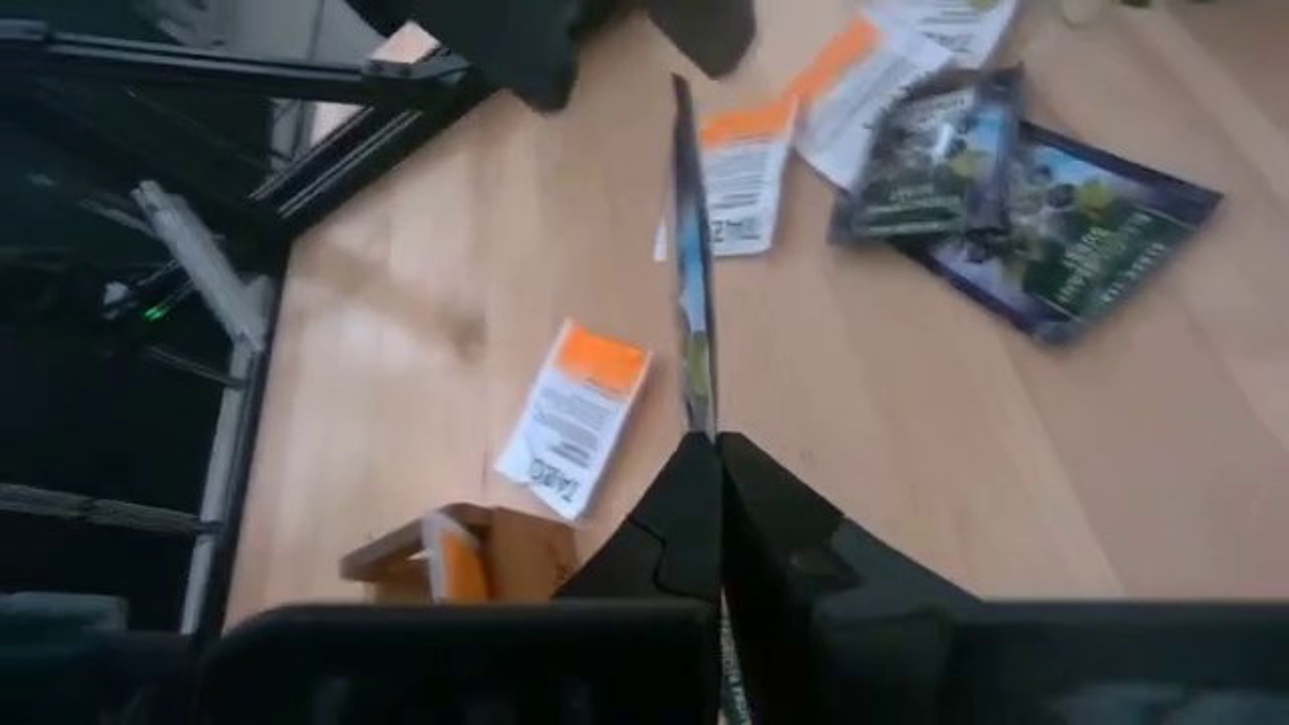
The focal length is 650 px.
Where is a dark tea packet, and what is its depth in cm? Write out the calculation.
Location: (1108, 214)
Edges: (1011, 173), (1131, 292)
Apparent size = sqrt((1131 - 1011)^2 + (292 - 173)^2) = 169 px
Physical size: about 5.9 cm
Depth = focal length * physical size / apparent size = 650 * 5.9 / 169 = 22.7 cm
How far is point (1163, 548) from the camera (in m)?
0.176
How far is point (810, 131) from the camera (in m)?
0.295
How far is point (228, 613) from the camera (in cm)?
41.4
